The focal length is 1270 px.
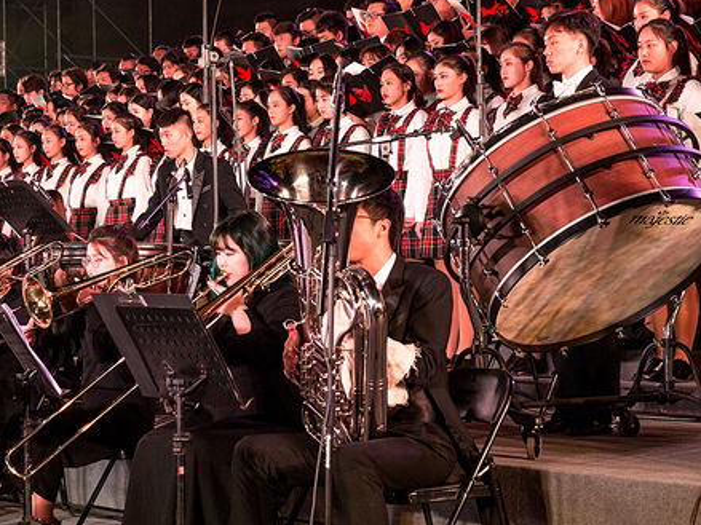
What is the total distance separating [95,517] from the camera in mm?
6906

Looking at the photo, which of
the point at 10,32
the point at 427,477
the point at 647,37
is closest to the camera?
the point at 427,477

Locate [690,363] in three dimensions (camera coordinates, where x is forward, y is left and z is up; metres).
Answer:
(6.41, -1.66, -0.49)

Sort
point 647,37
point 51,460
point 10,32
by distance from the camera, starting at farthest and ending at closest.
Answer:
point 10,32 > point 647,37 > point 51,460

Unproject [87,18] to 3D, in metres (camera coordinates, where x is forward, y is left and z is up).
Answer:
(18.87, 3.96, 3.68)

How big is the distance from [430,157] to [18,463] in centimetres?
289

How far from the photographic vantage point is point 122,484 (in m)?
6.83

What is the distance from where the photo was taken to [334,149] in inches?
147

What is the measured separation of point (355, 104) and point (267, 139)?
685 millimetres

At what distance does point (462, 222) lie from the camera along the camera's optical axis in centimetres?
473

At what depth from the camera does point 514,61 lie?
23.0ft

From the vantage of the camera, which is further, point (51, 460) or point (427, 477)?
point (51, 460)

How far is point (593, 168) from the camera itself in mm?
4616

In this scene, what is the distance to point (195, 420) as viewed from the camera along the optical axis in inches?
214

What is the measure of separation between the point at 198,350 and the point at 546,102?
157 centimetres

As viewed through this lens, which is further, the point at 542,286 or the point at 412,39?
the point at 412,39

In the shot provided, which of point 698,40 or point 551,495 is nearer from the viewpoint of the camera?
point 551,495

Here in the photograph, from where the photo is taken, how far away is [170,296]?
4270 mm

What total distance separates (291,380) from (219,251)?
2.15ft

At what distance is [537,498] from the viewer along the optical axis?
494cm

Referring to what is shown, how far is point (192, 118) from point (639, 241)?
5.10 meters

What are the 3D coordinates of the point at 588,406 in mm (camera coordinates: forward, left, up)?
(5963, -1086, -660)

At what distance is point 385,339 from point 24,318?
10.2 feet
